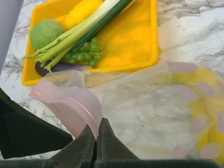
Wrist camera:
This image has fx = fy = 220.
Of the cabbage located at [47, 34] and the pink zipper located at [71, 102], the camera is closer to the pink zipper.
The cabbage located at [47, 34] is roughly 0.088 m across.
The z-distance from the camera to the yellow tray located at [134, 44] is 0.505 m.
